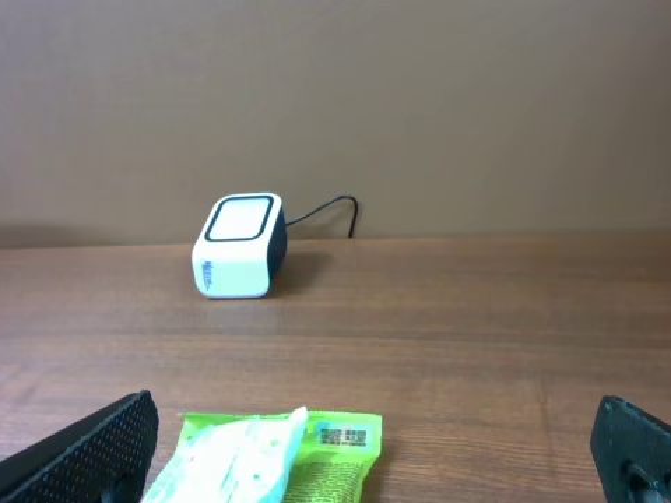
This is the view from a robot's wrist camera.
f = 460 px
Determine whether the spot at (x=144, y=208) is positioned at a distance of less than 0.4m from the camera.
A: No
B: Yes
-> A: No
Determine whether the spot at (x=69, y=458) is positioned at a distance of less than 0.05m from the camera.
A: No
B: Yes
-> A: No
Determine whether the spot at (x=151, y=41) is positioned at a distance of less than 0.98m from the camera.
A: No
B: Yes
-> B: Yes
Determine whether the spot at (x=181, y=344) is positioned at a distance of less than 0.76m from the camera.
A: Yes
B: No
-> A: Yes
